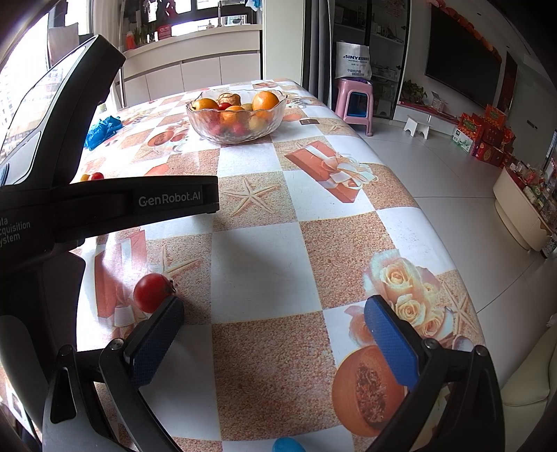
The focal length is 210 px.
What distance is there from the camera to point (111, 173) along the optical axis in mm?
209

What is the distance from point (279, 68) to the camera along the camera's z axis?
1111 mm

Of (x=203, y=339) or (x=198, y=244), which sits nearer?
(x=203, y=339)

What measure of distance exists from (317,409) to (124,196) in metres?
0.12

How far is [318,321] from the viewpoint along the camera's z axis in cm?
10.7

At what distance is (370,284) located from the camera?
118 millimetres

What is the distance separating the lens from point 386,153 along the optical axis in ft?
4.44

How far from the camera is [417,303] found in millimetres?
105

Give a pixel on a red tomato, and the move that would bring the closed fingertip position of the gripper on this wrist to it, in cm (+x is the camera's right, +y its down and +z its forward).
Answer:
[152, 292], offset (-6.8, -0.6, -2.7)

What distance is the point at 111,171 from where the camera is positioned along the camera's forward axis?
8.36 inches

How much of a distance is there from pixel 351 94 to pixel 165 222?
1677 millimetres

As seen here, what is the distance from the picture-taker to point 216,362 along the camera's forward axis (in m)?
0.09

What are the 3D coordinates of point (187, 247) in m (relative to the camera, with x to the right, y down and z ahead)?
(-0.059, 0.007, 0.139)

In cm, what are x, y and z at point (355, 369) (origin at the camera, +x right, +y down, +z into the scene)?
(4.2, 6.7, 8.8)

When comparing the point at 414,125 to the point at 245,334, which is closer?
the point at 245,334

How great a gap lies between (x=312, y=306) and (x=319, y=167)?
0.14 meters

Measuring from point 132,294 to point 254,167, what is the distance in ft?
0.50

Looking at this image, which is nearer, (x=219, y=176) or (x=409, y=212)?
(x=409, y=212)

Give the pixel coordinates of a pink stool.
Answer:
[353,104]
